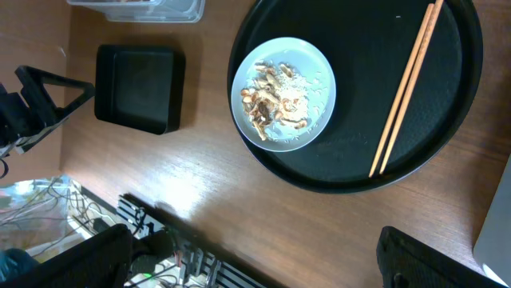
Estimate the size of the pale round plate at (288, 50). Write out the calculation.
Actual size ≈ 18.7 cm
Opposite edges: (283, 38), (283, 151)
Size in the image = 151 - 38 = 113 px
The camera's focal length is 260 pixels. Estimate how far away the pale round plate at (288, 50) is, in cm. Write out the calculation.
Distance = focal length × actual size / size in the image = 260 × 18.7 / 113 = 43.0 cm
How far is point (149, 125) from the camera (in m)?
0.620
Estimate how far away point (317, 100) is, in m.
0.415
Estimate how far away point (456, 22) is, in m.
0.325
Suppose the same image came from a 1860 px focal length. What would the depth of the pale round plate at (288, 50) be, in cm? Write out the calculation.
Distance = focal length × actual size / size in the image = 1860 × 18.7 / 113 = 307.8 cm
